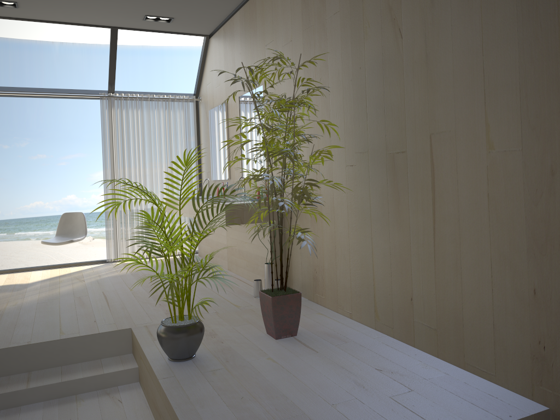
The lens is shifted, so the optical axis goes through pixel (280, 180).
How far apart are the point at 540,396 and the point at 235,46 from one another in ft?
13.7

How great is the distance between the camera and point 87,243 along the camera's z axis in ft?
50.7

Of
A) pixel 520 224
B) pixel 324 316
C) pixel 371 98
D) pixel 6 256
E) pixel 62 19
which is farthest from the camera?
pixel 6 256

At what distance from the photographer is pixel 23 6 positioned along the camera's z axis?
187 inches

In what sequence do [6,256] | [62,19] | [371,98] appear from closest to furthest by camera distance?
[371,98] < [62,19] < [6,256]

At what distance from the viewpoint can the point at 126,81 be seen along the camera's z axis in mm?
15842

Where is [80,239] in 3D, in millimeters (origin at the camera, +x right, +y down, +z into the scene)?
(-2216, 653, 5368)

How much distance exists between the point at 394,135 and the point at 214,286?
243 centimetres

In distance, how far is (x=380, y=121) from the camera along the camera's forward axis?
2897mm

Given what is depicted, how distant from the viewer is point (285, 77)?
4.05 meters

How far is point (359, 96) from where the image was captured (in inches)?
122

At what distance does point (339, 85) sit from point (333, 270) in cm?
131

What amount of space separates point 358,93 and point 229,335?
5.68 feet

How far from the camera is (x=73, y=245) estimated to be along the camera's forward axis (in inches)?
602

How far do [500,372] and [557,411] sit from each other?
0.28 meters

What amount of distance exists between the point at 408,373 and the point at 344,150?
148 centimetres

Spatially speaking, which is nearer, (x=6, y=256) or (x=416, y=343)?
(x=416, y=343)

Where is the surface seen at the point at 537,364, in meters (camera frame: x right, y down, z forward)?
(1.06, 0.76, 2.00)

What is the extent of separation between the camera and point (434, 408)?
6.53 ft

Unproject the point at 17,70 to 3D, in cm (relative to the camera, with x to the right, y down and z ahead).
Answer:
(-799, -336, 1472)

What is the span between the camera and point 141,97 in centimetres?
610

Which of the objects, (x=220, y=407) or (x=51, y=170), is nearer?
(x=220, y=407)

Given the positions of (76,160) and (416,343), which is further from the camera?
(76,160)
